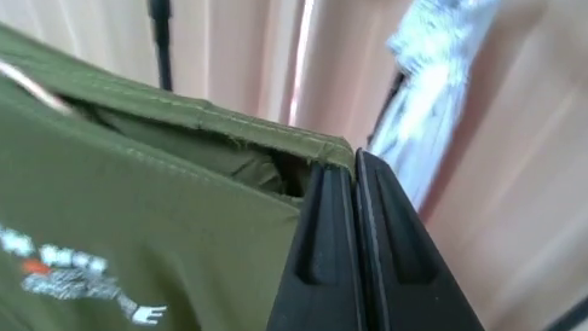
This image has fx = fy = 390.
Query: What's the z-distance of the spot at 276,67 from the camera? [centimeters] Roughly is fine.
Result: 86 cm
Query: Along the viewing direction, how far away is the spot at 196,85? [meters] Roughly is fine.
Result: 1.01 m
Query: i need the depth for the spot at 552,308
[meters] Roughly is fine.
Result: 0.85 m
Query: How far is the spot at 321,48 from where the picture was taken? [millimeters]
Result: 740 mm
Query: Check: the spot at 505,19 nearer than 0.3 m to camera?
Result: No
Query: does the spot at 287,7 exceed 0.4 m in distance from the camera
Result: Yes
